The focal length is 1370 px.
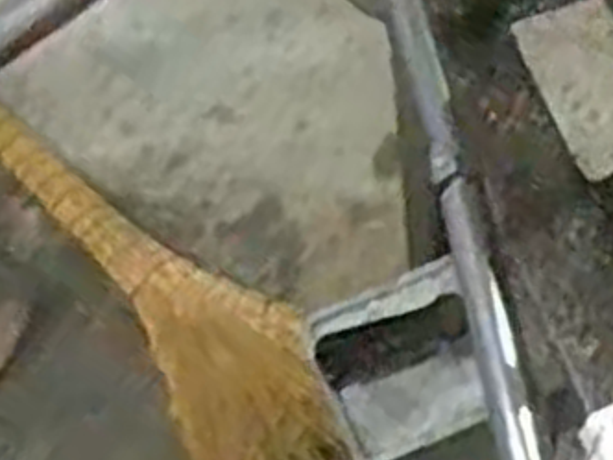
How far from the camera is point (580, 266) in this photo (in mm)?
653

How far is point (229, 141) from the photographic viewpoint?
1.576 meters

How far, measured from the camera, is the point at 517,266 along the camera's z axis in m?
0.658

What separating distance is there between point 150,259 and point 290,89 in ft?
0.907

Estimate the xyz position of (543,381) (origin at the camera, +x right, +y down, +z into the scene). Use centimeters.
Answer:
(11.4, 7.3, 65.0)

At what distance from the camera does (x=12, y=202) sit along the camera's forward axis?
5.006 feet

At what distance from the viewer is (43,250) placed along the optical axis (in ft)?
4.977

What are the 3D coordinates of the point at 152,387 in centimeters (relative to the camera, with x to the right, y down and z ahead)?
(-15.9, 16.5, 146.1)

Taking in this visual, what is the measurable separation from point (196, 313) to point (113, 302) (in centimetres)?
10.1

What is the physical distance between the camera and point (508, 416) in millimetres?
459

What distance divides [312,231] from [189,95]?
208 mm

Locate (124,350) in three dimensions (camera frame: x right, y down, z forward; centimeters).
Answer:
(-19.0, 12.8, 148.2)

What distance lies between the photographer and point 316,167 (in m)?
1.573

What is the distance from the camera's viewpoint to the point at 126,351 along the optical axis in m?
1.481

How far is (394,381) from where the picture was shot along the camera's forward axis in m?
0.686
